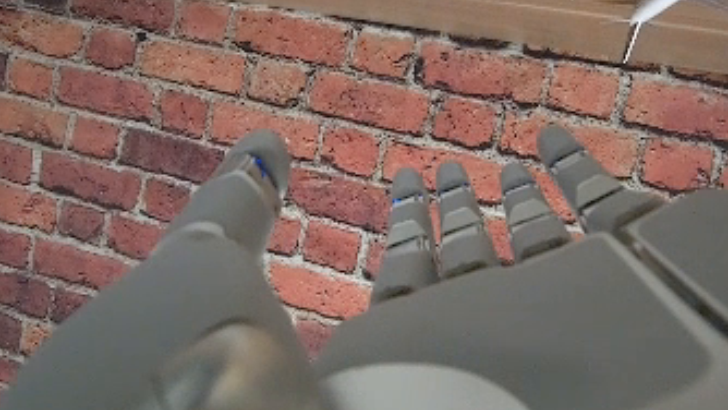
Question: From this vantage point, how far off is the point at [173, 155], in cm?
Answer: 79.4 centimeters

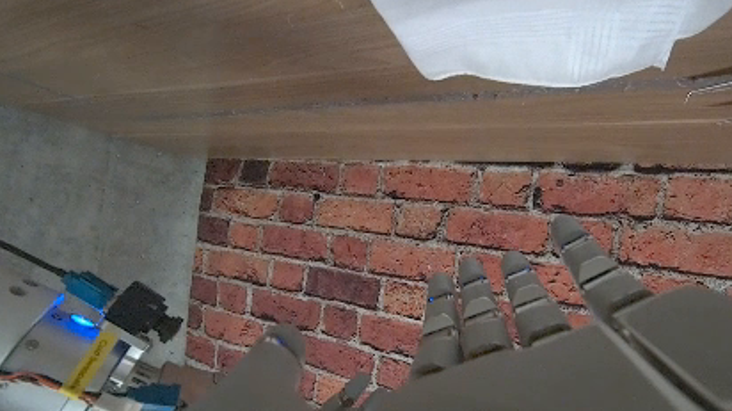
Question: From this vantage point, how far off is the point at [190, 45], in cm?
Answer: 44.8 centimeters

